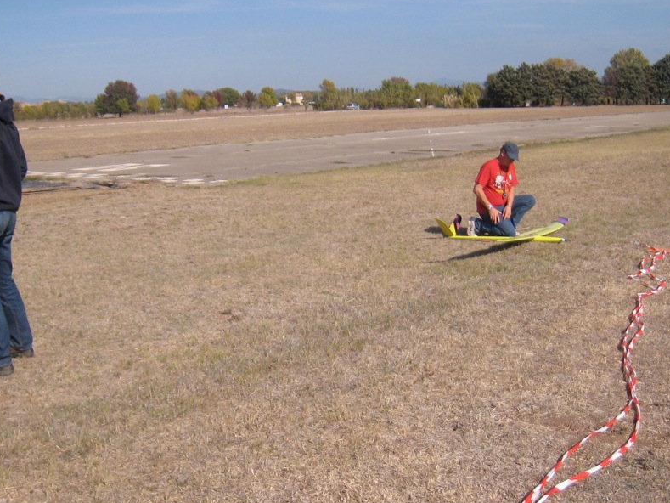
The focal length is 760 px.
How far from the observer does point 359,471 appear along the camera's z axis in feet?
12.0

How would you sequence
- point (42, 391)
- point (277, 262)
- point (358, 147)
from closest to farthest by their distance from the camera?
point (42, 391) → point (277, 262) → point (358, 147)

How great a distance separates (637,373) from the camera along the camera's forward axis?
4857mm

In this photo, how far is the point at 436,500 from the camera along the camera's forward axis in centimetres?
340

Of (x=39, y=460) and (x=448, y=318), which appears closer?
(x=39, y=460)

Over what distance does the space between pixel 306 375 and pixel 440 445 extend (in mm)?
1293

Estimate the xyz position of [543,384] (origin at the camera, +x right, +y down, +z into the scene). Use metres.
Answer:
(1.29, 0.82, 4.69)

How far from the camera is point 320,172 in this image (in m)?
18.3

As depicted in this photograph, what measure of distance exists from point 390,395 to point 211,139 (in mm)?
31455

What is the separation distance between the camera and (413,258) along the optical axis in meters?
8.42

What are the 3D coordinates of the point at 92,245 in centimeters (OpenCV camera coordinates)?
(-312, -8, 980)

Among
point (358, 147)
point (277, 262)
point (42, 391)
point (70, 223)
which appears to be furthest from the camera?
point (358, 147)

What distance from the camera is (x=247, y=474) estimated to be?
369 cm

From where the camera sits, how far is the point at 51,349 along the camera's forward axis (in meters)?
5.74

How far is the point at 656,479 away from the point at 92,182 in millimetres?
16049

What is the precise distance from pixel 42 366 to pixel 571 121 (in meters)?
45.5

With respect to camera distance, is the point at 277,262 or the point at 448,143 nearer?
the point at 277,262

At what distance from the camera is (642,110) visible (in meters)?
67.0

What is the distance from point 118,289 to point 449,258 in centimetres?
351

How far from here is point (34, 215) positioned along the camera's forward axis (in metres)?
12.4

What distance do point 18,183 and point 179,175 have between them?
13.7 metres

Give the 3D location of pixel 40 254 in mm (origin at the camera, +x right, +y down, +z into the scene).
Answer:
(-3561, 36, 9229)
